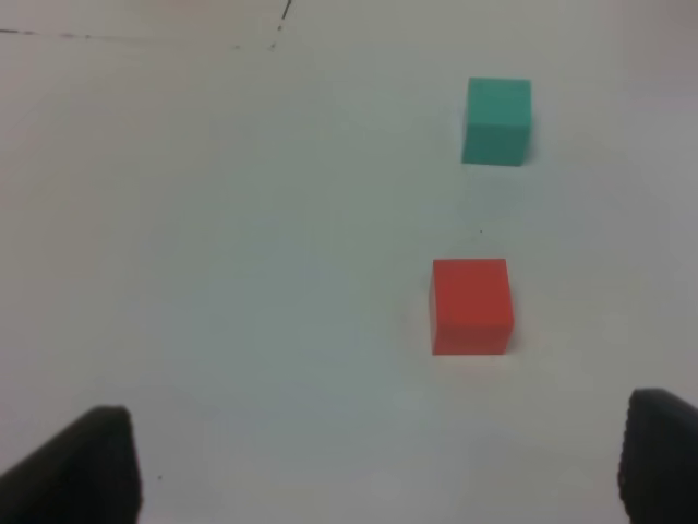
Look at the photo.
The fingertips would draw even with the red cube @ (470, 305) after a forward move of 21.9 centimetres.
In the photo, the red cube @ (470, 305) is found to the right of the gripper.
